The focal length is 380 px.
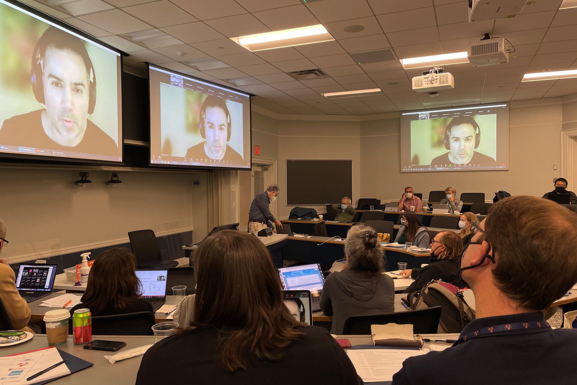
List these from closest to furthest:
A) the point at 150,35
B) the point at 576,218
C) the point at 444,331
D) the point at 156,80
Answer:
the point at 576,218, the point at 444,331, the point at 150,35, the point at 156,80

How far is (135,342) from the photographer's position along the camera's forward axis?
174 centimetres

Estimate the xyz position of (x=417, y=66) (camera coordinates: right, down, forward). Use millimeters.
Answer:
(2043, -1998, 6012)

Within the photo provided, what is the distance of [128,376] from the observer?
142 cm

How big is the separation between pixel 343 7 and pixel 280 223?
3.85 meters

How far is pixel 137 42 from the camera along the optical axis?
4.89 meters

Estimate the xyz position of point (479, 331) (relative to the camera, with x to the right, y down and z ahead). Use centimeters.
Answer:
(42, 31, 84)

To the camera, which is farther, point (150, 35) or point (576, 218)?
point (150, 35)

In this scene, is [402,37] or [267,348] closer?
[267,348]

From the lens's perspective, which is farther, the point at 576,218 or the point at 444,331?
the point at 444,331

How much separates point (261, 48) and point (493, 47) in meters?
2.88

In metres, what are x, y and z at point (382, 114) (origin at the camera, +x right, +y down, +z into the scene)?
(2.56, -2.11, 10.36)

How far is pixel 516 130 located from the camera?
29.7 ft

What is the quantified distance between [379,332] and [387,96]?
7.18m

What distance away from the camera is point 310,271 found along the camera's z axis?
9.67 feet

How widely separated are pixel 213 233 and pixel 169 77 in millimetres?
5254

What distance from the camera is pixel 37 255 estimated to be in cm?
449

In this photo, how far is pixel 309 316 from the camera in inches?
69.2

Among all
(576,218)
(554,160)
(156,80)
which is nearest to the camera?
(576,218)

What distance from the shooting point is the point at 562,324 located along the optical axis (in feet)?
6.40

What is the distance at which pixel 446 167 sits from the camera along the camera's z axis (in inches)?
379

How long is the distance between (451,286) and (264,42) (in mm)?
4032

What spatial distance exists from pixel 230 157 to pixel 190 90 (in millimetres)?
1467
